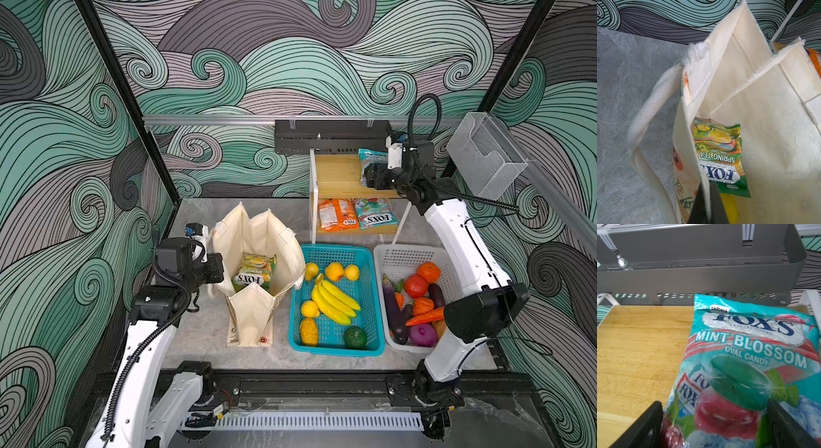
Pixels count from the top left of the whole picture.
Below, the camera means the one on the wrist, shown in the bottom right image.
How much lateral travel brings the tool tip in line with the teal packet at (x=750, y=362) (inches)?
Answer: Right 1.1 inches.
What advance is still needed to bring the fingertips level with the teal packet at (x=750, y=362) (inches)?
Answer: 0.6 inches.
